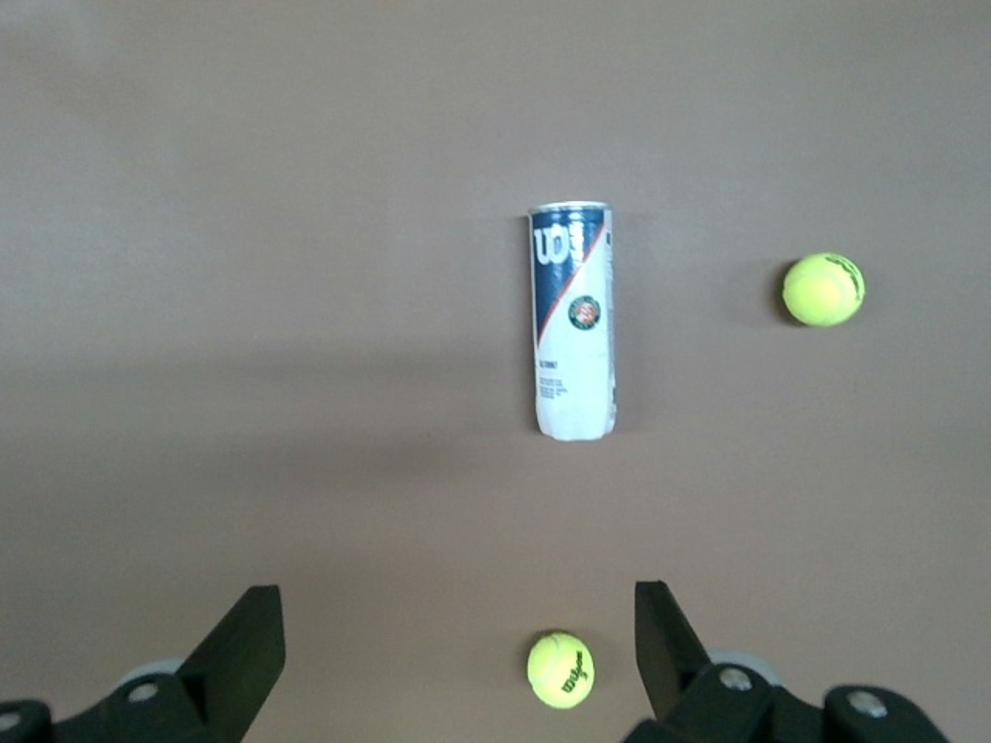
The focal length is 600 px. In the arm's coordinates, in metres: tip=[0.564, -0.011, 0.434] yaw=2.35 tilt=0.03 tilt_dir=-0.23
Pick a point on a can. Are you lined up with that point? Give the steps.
Can: pixel (569, 231)
Where the gripper would land: (494, 376)
Offset right in the image ≈ 0.067 m
Offset up in the image ≈ 0.133 m
Image right, in the arm's axes = (cos(yaw), sin(yaw)) = (cos(2.35), sin(2.35)) = (-0.703, 0.711)
Image up, in the arm's axes = (-sin(yaw), cos(yaw)) = (-0.711, -0.703)
Move = offset right · image right + offset up · image up = 0.067 · (-0.703, 0.711) + 0.133 · (-0.711, -0.703) = (-0.142, -0.046) m
Goal = tip + move = (0.564, -0.011) + (-0.142, -0.046) = (0.422, -0.057) m
Length of the move = √((-0.142)² + (-0.046)²) = 0.149 m
Lined up (within 0.02 m)? 0.149 ≥ 0.02, so no
